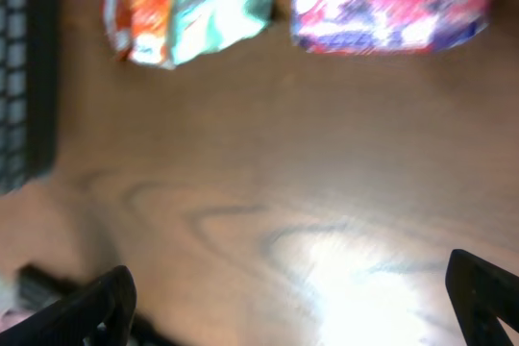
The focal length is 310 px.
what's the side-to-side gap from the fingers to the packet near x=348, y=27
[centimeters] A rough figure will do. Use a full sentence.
The arm's lateral step to align the jaws with the packet near x=348, y=27 is 4 cm to the right.
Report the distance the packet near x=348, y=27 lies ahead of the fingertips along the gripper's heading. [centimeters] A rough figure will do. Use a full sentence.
The approach depth from the fingertips to the packet near x=348, y=27 is about 16 cm.
